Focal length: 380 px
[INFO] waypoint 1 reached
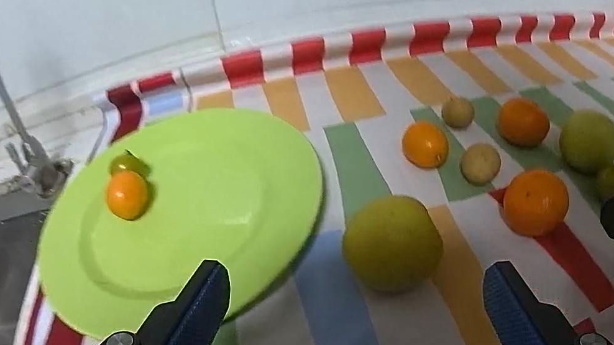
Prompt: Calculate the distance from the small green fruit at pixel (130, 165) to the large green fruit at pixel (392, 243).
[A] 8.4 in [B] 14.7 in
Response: A

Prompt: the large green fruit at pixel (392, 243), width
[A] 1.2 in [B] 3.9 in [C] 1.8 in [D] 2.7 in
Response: C

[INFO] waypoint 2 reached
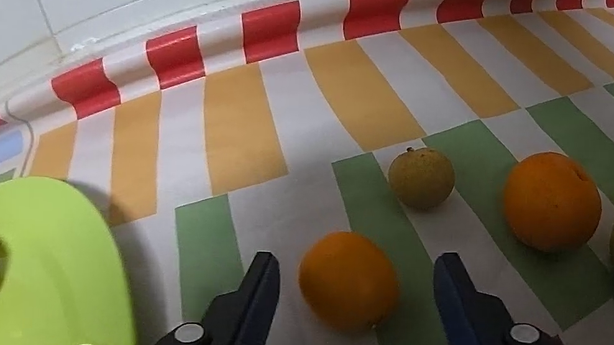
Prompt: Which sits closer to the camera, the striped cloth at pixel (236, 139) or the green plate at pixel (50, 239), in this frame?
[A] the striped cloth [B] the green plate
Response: B

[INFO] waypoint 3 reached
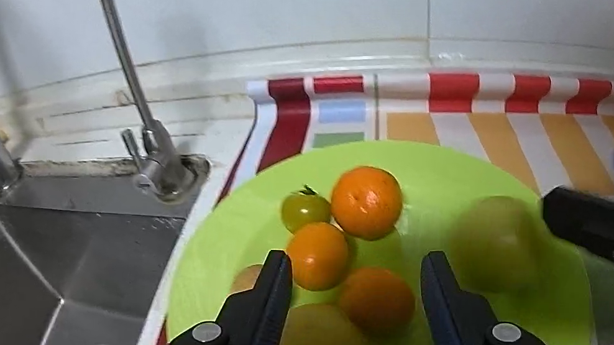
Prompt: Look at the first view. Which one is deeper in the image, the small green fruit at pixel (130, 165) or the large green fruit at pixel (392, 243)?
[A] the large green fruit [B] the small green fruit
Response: B

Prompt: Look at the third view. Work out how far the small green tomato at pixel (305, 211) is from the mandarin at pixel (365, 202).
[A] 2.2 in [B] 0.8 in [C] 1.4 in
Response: C

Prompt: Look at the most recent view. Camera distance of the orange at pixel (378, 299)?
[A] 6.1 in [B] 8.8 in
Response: A

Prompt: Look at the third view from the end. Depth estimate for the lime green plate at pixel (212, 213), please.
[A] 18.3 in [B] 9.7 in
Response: B

